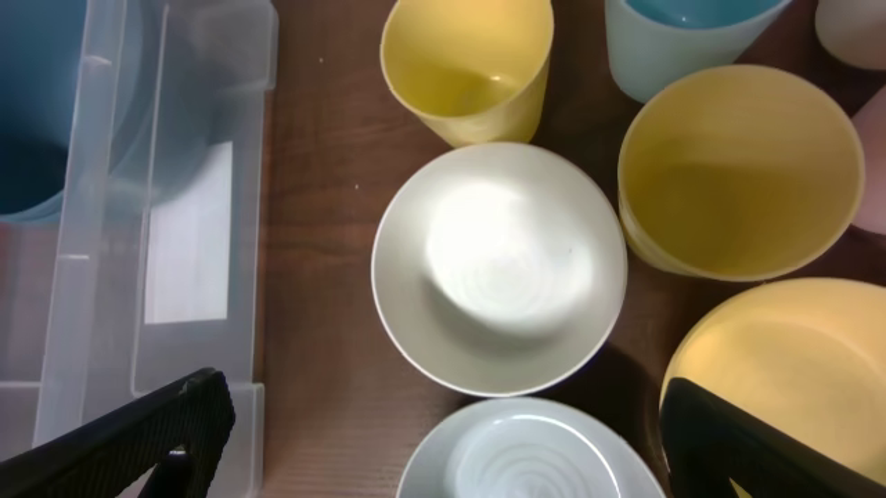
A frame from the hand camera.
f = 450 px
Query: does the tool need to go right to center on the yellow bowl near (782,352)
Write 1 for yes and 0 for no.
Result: 1
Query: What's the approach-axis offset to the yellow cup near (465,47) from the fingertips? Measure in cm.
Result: About 19.3 cm along the axis.
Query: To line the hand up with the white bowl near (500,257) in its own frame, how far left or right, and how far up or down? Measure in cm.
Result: Move the gripper 3.3 cm to the right and 3.9 cm down.
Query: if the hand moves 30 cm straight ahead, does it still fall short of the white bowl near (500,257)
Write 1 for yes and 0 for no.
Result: 0
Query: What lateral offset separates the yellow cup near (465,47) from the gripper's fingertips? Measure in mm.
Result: Probably 13 mm to the right.
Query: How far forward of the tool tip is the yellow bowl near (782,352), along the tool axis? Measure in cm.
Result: 9.9 cm in the pointing direction.
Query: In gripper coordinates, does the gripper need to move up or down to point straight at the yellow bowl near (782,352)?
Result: It's down.
